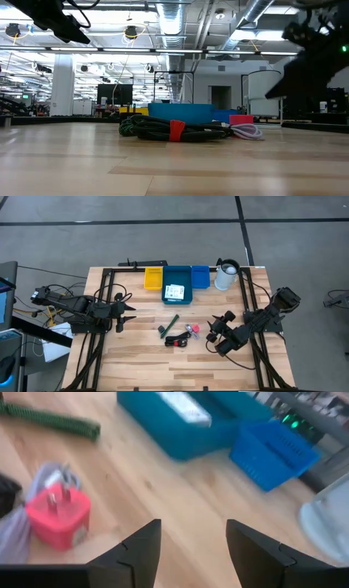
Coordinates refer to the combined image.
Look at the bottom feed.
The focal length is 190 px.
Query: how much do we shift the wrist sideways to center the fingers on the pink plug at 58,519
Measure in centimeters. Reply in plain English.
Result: The side-to-side move that centers the gripper on the pink plug at 58,519 is 9.2 cm to the left.
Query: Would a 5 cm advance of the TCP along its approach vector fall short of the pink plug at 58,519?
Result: no
